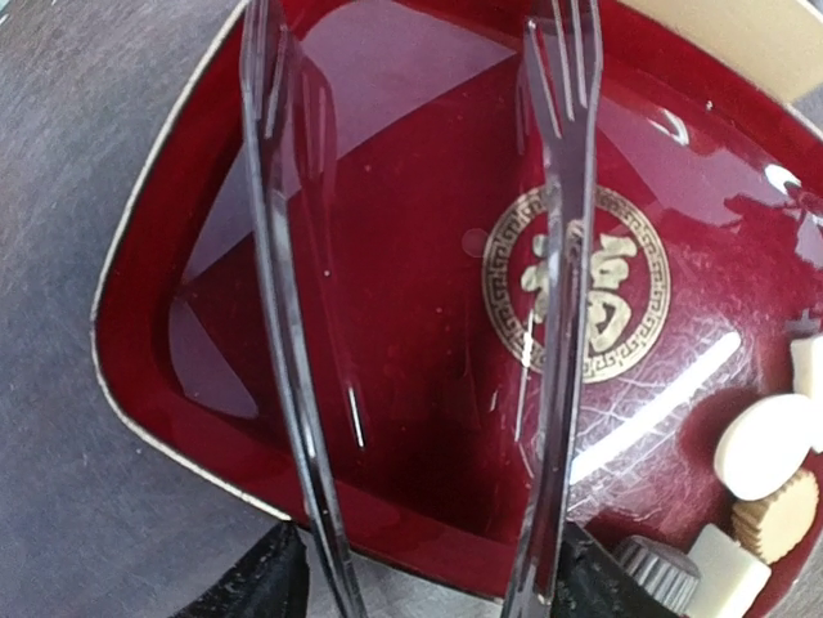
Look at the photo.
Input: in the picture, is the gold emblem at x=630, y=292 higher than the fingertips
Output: Yes.
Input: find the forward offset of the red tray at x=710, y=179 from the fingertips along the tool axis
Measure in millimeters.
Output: Along where the gripper points, the separation between its tips and the red tray at x=710, y=179 is 57 millimeters.
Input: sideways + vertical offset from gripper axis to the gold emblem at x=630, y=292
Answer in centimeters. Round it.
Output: Aligning the claw with the gold emblem at x=630, y=292 in the gripper's own frame takes 6 centimeters right and 5 centimeters up.
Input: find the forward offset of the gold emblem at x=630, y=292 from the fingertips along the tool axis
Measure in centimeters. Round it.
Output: The approach-axis offset between the TCP and the gold emblem at x=630, y=292 is 4 centimeters.
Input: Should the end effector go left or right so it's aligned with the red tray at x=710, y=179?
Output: From the hand's current position, the red tray at x=710, y=179 is to the right.
